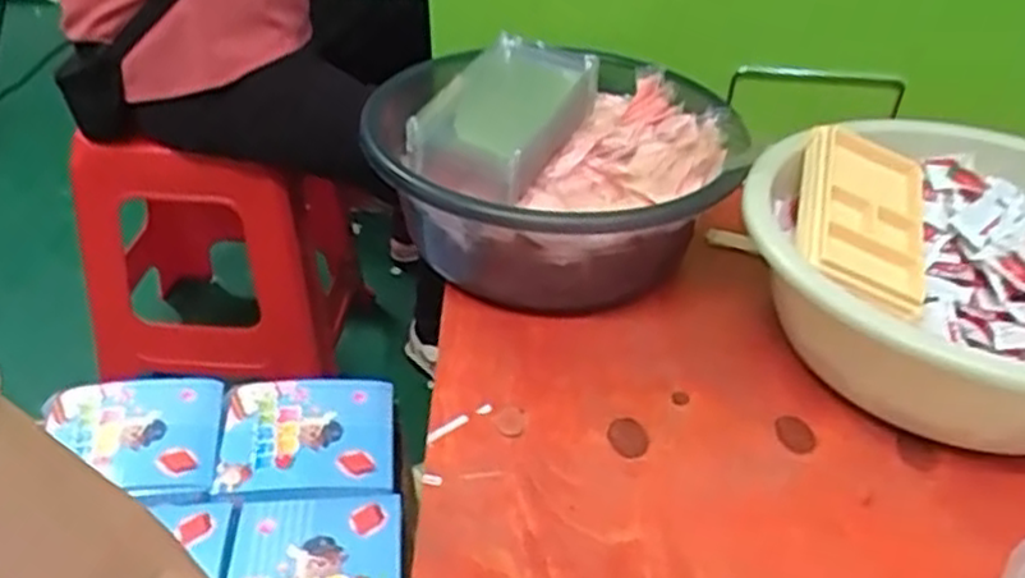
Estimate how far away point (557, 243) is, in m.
0.588
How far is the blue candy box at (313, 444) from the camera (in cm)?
85.8
